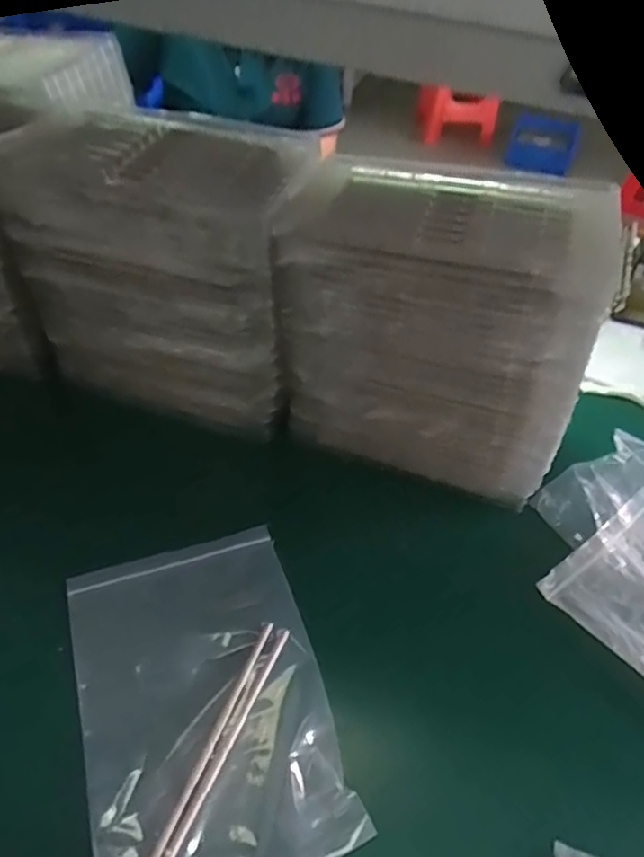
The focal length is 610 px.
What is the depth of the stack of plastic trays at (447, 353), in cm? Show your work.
Edges: (276, 287), (618, 287)
Physical span ≈ 35.7 cm
Span in pixels = 618 − 276 = 342 px
Depth = focal length × physical span ÷ span in pixels = 610 × 35.7 ÷ 342 = 63.7 cm
